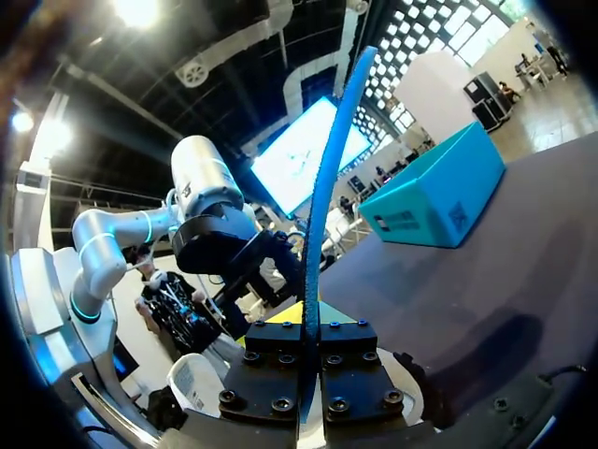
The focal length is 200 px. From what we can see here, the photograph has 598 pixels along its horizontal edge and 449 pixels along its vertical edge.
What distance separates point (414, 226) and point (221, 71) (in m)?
5.10

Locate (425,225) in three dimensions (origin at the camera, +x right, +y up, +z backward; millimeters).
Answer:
(216, 8, -331)

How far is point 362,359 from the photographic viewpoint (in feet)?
0.21

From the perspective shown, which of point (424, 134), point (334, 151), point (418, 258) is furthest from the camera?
point (424, 134)

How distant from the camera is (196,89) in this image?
3.11 m

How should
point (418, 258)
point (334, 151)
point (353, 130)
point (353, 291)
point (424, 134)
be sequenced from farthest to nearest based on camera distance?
point (424, 134) → point (353, 130) → point (353, 291) → point (418, 258) → point (334, 151)

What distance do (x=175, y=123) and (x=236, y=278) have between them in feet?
17.62

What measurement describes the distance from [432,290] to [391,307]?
0.245ft

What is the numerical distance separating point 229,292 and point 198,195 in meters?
0.13

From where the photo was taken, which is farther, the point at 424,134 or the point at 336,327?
the point at 424,134

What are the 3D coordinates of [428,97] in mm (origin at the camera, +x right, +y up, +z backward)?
(3198, 3637, -3797)

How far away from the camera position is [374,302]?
34.5 cm

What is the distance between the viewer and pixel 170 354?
1.80 meters

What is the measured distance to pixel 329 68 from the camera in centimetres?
462.7

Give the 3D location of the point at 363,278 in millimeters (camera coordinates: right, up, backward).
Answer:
(132, -125, -490)

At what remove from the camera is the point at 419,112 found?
4476 mm

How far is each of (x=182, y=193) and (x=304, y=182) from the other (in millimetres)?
1572

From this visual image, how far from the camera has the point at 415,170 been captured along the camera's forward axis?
25.08 inches

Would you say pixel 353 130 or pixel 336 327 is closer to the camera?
pixel 336 327

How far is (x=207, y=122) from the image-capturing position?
411.3 centimetres

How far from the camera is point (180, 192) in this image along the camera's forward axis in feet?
0.80

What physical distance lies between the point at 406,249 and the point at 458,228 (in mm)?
173
